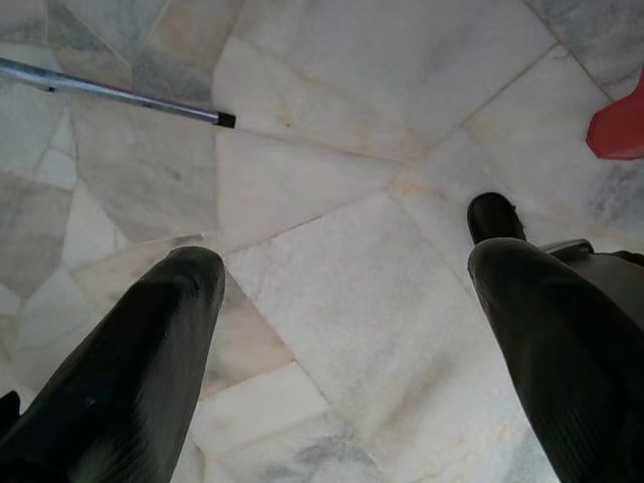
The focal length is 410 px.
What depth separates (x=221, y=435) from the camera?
31.78 inches

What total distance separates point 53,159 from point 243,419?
649mm

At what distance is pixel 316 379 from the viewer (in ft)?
2.393

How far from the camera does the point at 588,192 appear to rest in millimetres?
583

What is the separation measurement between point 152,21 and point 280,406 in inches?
28.64

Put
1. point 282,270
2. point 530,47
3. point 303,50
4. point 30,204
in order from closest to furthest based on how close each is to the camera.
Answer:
point 530,47
point 303,50
point 282,270
point 30,204

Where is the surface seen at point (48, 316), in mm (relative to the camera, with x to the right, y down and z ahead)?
(-620, 163, 905)

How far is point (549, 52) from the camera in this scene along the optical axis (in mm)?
569

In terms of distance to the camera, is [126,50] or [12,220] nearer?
[126,50]

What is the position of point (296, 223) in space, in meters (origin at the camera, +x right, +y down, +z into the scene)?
(-0.050, -0.033, 0.694)

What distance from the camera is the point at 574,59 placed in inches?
22.19

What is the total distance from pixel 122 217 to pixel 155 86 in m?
0.261

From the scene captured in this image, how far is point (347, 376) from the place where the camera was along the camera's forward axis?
712 mm

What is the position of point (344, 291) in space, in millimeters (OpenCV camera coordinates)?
(32, 81, 691)

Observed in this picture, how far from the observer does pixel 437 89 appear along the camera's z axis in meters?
0.607

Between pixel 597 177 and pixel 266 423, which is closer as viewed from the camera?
pixel 597 177

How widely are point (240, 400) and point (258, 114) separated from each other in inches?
20.96

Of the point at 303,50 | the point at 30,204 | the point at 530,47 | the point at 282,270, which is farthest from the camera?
the point at 30,204

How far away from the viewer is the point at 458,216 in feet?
2.062

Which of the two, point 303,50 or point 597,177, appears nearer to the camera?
point 597,177

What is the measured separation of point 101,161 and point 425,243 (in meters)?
0.633

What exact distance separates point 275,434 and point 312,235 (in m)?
0.391

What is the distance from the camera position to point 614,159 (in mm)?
563
